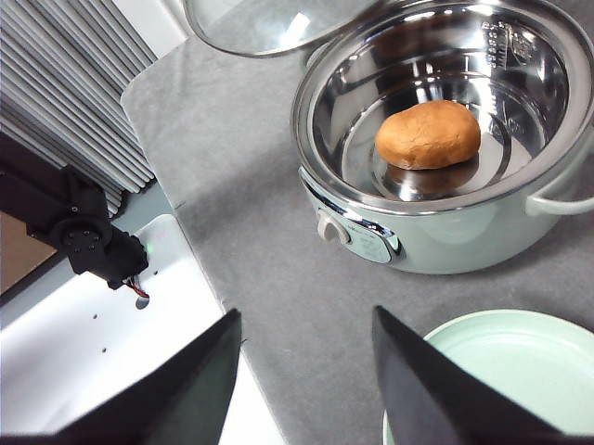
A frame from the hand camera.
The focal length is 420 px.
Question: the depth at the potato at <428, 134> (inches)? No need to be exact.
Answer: Looks like 14 inches.

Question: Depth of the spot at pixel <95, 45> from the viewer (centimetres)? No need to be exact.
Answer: About 131 centimetres from the camera.

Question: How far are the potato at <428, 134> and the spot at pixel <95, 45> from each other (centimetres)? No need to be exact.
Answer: Estimated: 130 centimetres.

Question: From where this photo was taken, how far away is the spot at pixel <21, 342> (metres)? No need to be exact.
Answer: The spot at pixel <21, 342> sits about 0.55 metres away.

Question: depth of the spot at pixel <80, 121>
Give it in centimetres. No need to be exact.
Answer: Approximately 143 centimetres.

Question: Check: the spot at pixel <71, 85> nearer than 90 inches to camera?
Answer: Yes

